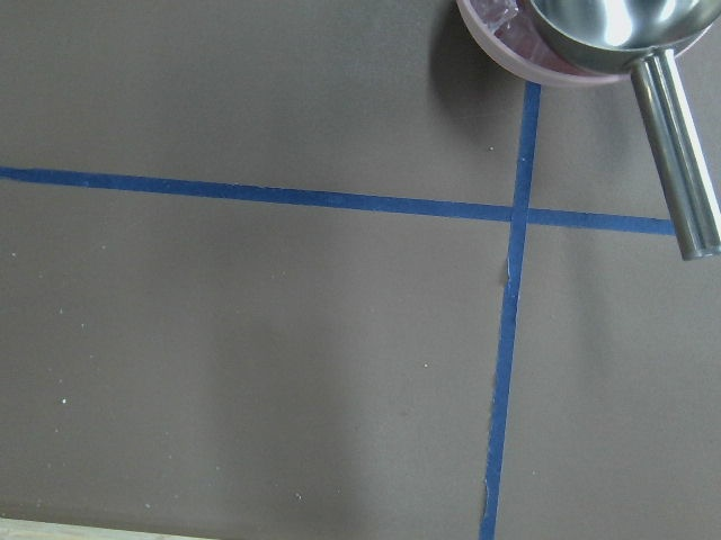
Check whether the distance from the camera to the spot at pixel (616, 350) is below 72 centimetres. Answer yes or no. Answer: Yes
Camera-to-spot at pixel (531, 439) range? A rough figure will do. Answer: Approx. 35 centimetres
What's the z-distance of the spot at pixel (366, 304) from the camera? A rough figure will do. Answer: Approx. 35 centimetres
